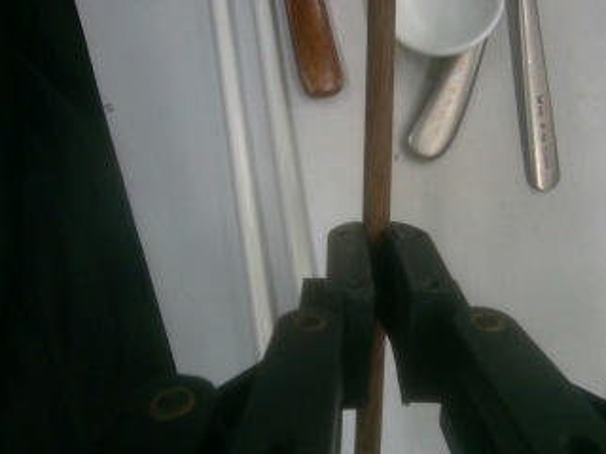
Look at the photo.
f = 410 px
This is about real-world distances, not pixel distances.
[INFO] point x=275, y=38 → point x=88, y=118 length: 0.091 meters.
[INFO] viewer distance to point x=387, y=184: 0.086 meters.
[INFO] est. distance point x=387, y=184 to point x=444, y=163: 0.087 meters.
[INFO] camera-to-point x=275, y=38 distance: 0.154 meters.
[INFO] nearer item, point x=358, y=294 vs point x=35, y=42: Point x=358, y=294.
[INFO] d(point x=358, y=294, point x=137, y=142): 0.115 meters.
